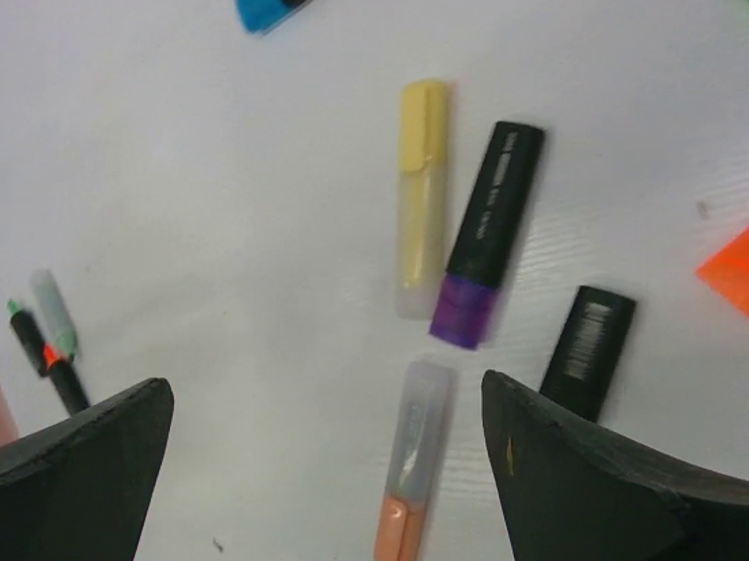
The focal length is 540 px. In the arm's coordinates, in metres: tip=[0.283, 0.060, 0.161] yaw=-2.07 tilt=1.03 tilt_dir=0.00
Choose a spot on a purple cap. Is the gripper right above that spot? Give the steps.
Purple cap: pixel (466, 302)
Going straight down, the gripper lands at: (510, 350)
Gap right in the image ≈ -0.015 m
Gap up in the image ≈ 0.023 m
Image right, in the arm's axes = (cos(yaw), sin(yaw)) = (cos(-2.07), sin(-2.07)) = (-0.479, -0.878)
Image up, in the arm's axes = (-sin(yaw), cos(yaw)) = (0.878, -0.479)
Move = gap right × image right + gap up × image up = -0.015 × (-0.479, -0.878) + 0.023 × (0.878, -0.479) = (0.027, 0.002) m
New position = tip + move = (0.283, 0.060) + (0.027, 0.002) = (0.310, 0.062) m
Distance to move = √(0.027² + 0.002²) = 0.027 m
Lined up (within 0.02 m)? 0.027 ≥ 0.02, so no
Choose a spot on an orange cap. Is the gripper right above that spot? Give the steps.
Orange cap: pixel (400, 529)
Going straight down, the gripper lands at: (510, 350)
Gap right in the image ≈ -0.057 m
Gap up in the image ≈ -0.097 m
Image right, in the arm's axes = (cos(yaw), sin(yaw)) = (cos(-2.07), sin(-2.07)) = (-0.479, -0.878)
Image up, in the arm's axes = (-sin(yaw), cos(yaw)) = (0.878, -0.479)
Move = gap right × image right + gap up × image up = -0.057 × (-0.479, -0.878) + (-0.097) × (0.878, -0.479) = (-0.058, 0.097) m
New position = tip + move = (0.283, 0.060) + (-0.058, 0.097) = (0.225, 0.157) m
Distance to move = √((-0.058)² + 0.097²) = 0.113 m
Lined up (within 0.02 m)? 0.113 ≥ 0.02, so no
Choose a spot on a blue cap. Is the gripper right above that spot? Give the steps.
Blue cap: pixel (261, 6)
Going straight down, the gripper lands at: (510, 350)
Gap right in the image ≈ -0.138 m
Gap up in the image ≈ 0.199 m
Image right, in the arm's axes = (cos(yaw), sin(yaw)) = (cos(-2.07), sin(-2.07)) = (-0.479, -0.878)
Image up, in the arm's axes = (-sin(yaw), cos(yaw)) = (0.878, -0.479)
Move = gap right × image right + gap up × image up = -0.138 × (-0.479, -0.878) + 0.199 × (0.878, -0.479) = (0.241, 0.026) m
New position = tip + move = (0.283, 0.060) + (0.241, 0.026) = (0.524, 0.086) m
Distance to move = √(0.241² + 0.026²) = 0.242 m
Lined up (within 0.02 m)? 0.242 ≥ 0.02, so no
